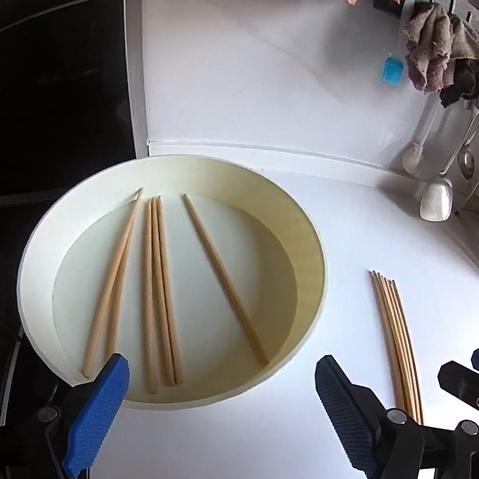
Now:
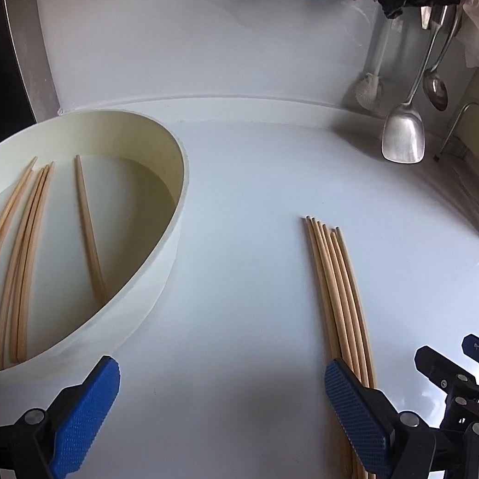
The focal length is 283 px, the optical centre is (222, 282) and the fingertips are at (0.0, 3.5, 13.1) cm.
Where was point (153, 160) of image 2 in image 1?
[268, 215]
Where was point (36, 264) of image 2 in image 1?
[173, 292]
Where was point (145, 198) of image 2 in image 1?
[264, 249]
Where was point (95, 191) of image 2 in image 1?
[216, 233]
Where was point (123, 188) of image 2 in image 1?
[241, 235]
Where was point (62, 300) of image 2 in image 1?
[211, 330]
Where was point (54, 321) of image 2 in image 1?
[205, 351]
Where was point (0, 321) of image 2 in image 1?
[148, 342]
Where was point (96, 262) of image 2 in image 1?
[238, 301]
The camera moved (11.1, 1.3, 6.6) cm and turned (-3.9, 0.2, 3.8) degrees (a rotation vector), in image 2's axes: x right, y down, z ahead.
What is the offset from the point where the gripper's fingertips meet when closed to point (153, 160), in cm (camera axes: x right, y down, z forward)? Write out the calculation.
In image 1: (268, 215)
Lens distortion: significant, but it mostly cancels in the depth
Without the rotation = (268, 215) rotated by (3.9, -0.2, -3.8) degrees = (263, 191)
Disparity in x = 263 - 153 = 110 px
Pixels from centre = 263 - 222 = 41 px
Depth = (focal length * move right - pixels from centre * move ahead) / disparity = (283 * 11.1 - 41 * 6.6) / 110 = (3141.3 - 270.6) / 110 = 2870.7 / 110 = 26.1 cm
Right of the camera: about -6.9 cm
Down from the camera: about -12.4 cm
From the fingertips = (right, down, depth) - fingertips = (-6.9, -12.4, 26.1) - (0.0, 3.5, 13.1) = (-6.9, -15.9, 13.0) cm
If I closed now, would that point be between the fingertips? no
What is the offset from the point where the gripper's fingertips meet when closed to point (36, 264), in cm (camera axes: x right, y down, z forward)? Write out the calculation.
In image 1: (173, 292)
Lens distortion: too large to triangulate
Estimated depth: about 20.3 cm
Right of the camera: about -15.8 cm
Down from the camera: about -1.5 cm
From the fingertips = (right, down, depth) - fingertips = (-15.8, -1.5, 20.3) - (0.0, 3.5, 13.1) = (-15.8, -5.0, 7.2) cm
If I closed now, would that point be between the fingertips? no
